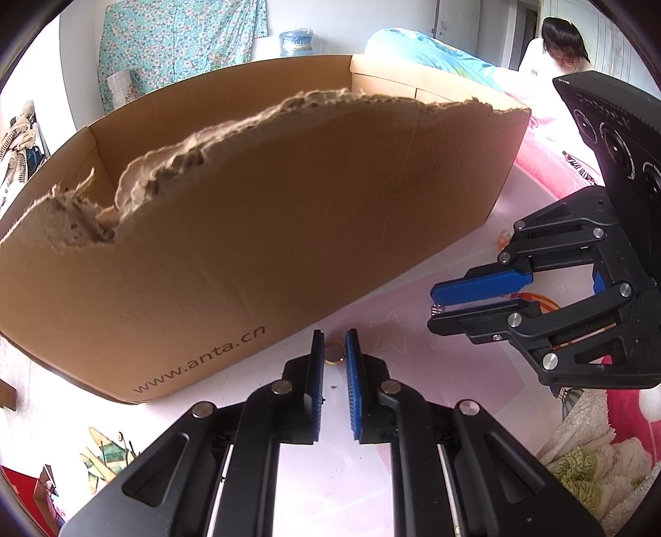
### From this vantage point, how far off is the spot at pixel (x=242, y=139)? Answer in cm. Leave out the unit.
4.4

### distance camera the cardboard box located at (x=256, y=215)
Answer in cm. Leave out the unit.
6.2

